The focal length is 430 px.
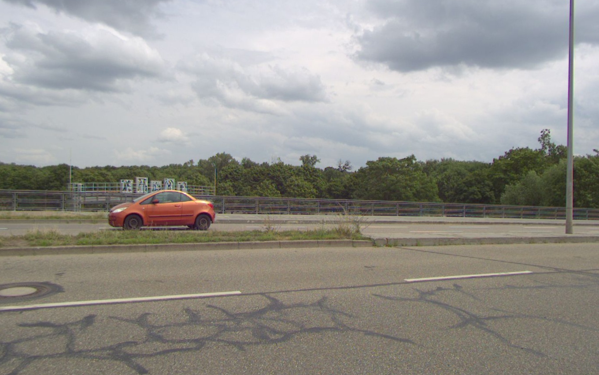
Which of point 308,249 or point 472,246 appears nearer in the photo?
point 308,249

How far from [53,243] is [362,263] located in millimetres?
5896

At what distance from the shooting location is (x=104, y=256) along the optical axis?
780 centimetres

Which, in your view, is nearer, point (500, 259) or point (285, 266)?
point (285, 266)

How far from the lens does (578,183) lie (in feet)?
193

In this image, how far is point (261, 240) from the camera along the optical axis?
32.0 feet

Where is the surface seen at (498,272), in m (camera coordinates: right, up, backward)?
(3.60, -1.48, -8.15)

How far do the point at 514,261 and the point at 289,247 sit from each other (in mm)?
4730

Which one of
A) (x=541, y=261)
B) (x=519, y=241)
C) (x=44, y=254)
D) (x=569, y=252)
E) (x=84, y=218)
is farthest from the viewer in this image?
(x=84, y=218)

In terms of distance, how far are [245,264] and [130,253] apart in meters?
2.35

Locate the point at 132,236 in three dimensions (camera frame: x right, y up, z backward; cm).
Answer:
(-355, -99, -896)

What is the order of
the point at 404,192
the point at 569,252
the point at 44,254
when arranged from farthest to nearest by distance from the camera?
the point at 404,192 > the point at 569,252 > the point at 44,254

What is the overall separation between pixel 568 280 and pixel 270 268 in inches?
203

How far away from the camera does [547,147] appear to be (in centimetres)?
7203

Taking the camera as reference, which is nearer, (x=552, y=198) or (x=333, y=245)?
(x=333, y=245)

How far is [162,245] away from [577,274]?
8014mm

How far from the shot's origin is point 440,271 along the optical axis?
798cm

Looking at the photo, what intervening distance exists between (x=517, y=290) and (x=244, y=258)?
4.58 metres

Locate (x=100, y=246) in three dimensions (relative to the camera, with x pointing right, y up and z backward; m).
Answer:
(-3.89, -1.10, -8.18)

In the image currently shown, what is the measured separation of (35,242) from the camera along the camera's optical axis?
307 inches

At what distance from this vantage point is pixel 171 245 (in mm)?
8806

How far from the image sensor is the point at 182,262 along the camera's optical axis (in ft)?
24.8

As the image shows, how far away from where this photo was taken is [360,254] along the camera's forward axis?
30.4 feet
